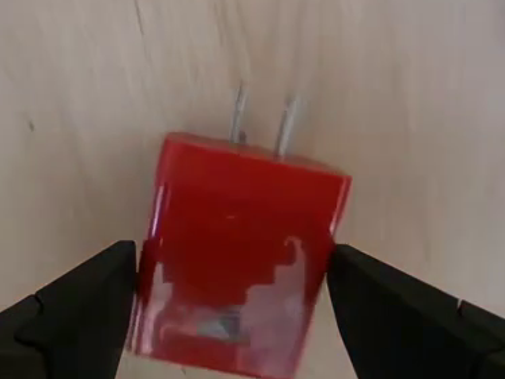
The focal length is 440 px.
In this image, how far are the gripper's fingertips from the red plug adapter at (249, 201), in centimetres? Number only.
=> 1.9
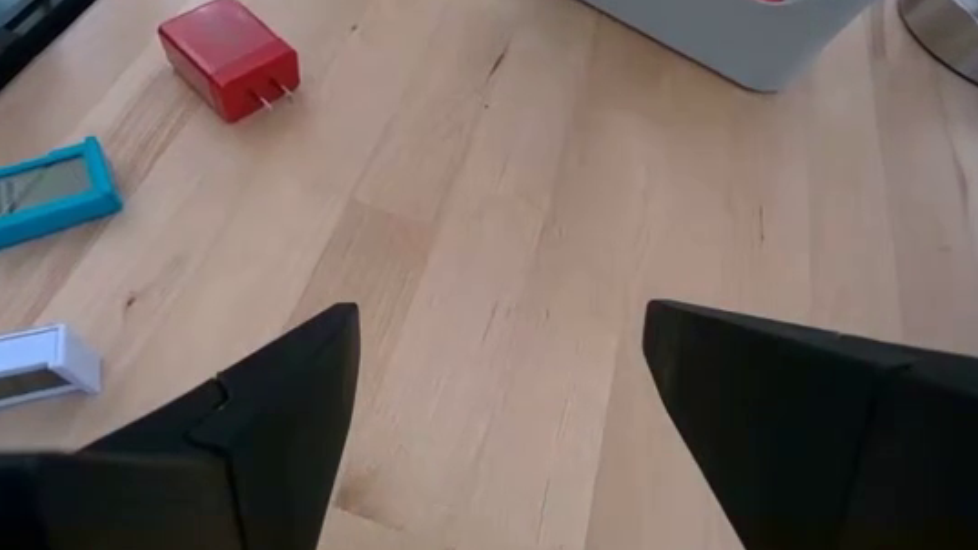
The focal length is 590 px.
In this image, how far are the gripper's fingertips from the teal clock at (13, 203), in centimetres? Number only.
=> 24.8
